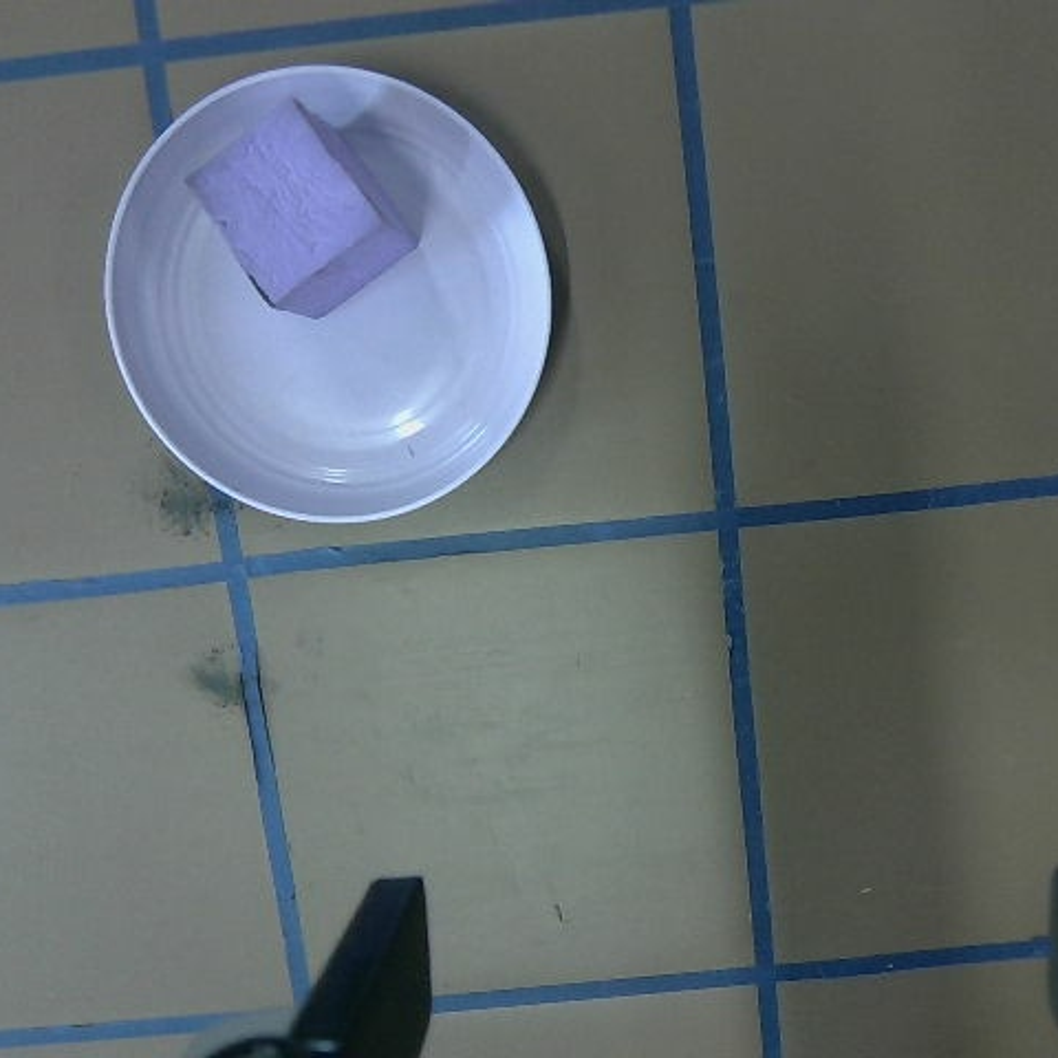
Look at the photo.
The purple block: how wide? Approximately 64 millimeters.
